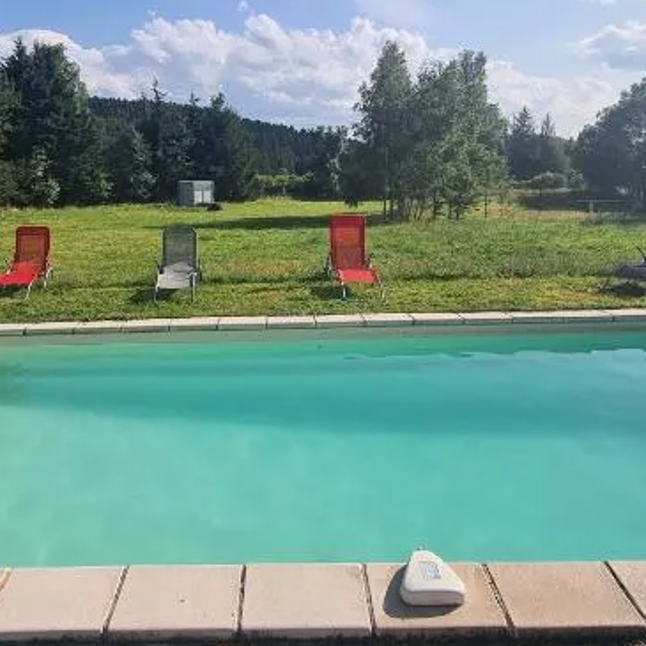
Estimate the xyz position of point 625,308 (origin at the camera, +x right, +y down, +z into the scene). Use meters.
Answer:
(3.65, -0.19, 8.71)

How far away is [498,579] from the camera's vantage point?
3.08 metres

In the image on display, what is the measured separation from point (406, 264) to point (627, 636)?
360 inches

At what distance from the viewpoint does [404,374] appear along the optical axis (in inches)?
287

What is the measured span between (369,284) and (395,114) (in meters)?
15.0

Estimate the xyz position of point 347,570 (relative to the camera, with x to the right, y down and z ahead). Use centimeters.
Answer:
(10, 107, 314)

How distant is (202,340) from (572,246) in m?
9.52

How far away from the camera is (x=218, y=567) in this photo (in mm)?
3135

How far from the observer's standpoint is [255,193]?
4193 cm

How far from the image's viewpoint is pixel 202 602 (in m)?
2.85

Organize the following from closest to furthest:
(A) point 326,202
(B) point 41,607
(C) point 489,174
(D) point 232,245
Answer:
(B) point 41,607
(D) point 232,245
(C) point 489,174
(A) point 326,202

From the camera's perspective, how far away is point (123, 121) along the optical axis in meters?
44.7

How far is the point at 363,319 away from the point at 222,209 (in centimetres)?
2666

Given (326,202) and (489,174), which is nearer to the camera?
(489,174)

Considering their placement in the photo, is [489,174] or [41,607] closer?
[41,607]

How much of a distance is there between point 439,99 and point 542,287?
48.0 ft

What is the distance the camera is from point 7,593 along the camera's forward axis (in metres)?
2.89

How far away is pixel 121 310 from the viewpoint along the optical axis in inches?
334

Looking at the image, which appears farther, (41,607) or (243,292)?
(243,292)

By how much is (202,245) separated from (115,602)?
13.1m

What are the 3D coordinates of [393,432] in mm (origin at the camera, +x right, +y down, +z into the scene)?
(596, 923, 6084)

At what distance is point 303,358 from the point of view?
7590 mm

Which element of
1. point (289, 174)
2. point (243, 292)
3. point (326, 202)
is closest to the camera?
point (243, 292)
